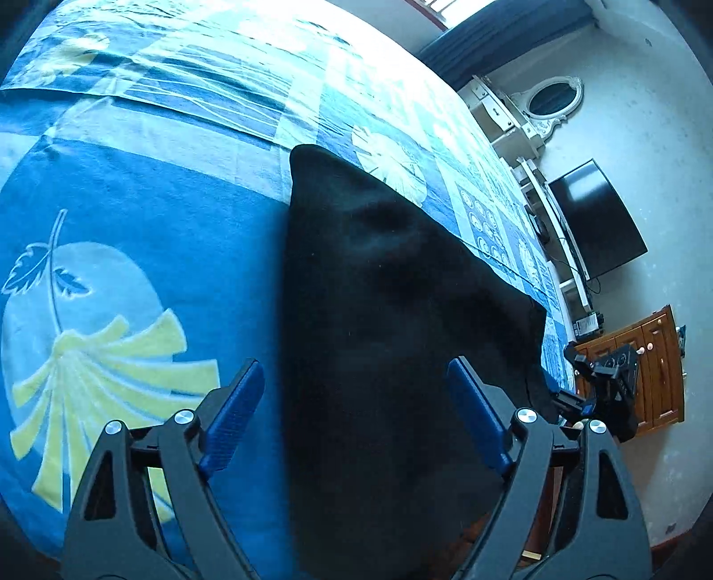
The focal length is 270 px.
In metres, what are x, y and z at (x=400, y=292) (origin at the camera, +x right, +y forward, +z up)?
(0.029, 0.178, -0.002)

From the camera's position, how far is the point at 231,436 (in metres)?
0.075

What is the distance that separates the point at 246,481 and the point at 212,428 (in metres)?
0.060

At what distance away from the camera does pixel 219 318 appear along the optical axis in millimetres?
123

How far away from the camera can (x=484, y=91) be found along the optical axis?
6.661 feet

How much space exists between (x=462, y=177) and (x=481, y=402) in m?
0.486

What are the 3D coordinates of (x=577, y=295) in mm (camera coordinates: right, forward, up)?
(1422, 1341, -41)

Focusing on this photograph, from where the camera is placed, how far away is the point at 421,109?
52.6 cm

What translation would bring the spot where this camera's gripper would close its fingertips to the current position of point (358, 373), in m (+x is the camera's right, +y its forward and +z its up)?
(0.002, 0.010, -0.010)

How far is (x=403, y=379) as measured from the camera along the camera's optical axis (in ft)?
0.517

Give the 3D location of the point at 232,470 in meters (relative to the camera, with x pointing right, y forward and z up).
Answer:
(-0.057, 0.097, -0.084)

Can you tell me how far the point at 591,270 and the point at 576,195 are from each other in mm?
606

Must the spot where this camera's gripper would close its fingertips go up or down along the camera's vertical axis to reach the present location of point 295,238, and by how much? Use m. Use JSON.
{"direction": "up", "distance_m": 0.064}

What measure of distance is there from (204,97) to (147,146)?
0.079 m

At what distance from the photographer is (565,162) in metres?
1.712

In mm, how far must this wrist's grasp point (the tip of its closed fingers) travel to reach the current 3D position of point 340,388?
18

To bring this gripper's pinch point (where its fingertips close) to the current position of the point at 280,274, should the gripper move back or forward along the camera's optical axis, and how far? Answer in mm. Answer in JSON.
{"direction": "forward", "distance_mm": 25}

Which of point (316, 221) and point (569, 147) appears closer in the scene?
point (316, 221)

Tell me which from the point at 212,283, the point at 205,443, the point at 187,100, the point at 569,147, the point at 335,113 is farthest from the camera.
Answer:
the point at 569,147

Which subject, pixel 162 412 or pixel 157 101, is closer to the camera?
pixel 162 412

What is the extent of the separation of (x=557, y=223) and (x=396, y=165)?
173.7 cm

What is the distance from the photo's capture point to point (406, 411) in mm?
151

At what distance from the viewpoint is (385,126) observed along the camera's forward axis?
1.125 feet

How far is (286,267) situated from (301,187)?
0.055 metres

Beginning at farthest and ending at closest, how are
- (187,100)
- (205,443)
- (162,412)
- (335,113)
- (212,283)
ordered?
(335,113) > (187,100) > (212,283) > (162,412) > (205,443)

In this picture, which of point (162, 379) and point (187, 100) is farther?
point (187, 100)

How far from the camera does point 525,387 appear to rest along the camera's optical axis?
255mm
